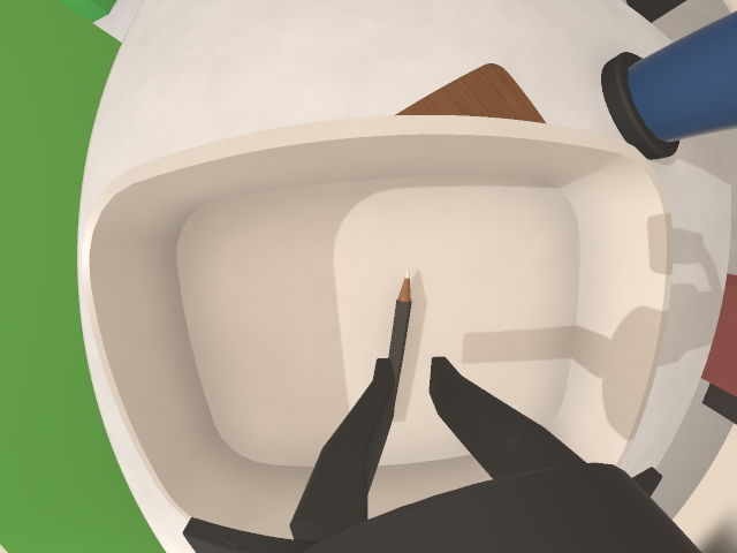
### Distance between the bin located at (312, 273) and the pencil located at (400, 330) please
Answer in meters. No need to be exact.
Roughly 0.06 meters.

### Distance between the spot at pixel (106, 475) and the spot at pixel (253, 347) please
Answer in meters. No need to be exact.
Roughly 0.65 meters.

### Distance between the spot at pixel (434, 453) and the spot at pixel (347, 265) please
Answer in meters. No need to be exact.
Roughly 0.14 meters.

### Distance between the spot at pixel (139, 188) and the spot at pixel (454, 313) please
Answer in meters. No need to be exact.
Roughly 0.17 meters.

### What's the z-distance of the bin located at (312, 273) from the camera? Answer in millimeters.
Roughly 156 millimeters.

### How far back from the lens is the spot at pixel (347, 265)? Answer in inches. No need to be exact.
Roughly 6 inches.

